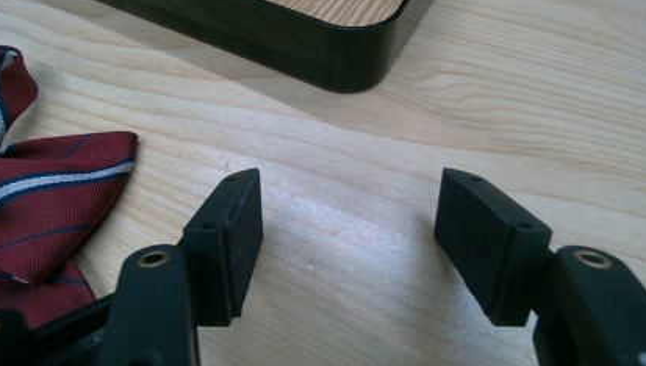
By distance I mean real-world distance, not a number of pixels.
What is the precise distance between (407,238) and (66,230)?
10.5cm

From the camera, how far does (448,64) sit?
0.146 m

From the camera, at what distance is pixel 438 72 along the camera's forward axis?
0.144m

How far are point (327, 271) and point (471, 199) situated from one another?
0.048 m

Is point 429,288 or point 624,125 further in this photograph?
point 624,125

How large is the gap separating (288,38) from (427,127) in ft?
0.202

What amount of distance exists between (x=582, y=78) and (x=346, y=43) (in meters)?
0.105

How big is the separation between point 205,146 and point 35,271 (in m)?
0.062

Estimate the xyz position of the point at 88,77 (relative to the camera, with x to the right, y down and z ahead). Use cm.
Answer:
(-10.0, -4.5, 14.3)

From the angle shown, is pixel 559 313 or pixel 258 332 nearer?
pixel 559 313

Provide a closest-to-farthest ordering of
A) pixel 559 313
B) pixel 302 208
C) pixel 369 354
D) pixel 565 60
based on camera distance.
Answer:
pixel 559 313 → pixel 369 354 → pixel 302 208 → pixel 565 60

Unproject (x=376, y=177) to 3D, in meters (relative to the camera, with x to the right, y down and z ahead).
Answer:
(0.019, -0.002, 0.120)

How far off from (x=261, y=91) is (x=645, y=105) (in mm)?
154

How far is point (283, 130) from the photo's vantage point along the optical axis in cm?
12.9

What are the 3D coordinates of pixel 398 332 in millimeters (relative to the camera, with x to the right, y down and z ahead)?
(21, 42, 96)

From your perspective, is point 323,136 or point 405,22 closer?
point 323,136

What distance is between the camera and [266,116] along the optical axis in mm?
133

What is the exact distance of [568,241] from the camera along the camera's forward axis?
0.360 ft

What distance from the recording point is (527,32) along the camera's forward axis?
156 mm

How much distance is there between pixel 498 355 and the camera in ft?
0.308

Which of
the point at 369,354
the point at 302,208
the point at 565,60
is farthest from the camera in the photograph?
the point at 565,60

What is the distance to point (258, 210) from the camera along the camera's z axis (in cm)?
9.1

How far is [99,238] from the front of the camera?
0.358 ft
